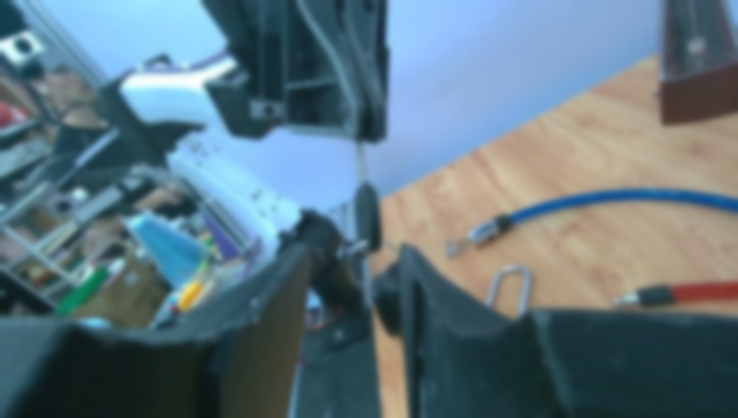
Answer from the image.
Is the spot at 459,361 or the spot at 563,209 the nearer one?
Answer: The spot at 459,361
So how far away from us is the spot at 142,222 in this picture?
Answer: Approx. 35.6in
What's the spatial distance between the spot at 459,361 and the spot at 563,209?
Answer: Approx. 20.3in
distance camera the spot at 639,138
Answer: Approx. 20.7in
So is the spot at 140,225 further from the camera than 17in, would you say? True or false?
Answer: True
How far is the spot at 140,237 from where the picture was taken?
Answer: Approx. 35.8in
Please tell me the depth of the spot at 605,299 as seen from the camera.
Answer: Approx. 14.6in
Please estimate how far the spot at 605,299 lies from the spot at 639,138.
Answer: Approx. 11.3in
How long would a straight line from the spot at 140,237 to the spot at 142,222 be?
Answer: Approx. 1.5in
